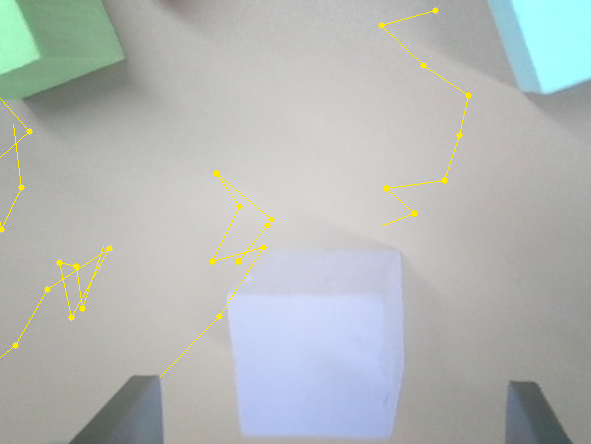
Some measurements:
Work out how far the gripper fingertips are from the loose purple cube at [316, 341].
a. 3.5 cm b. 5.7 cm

b

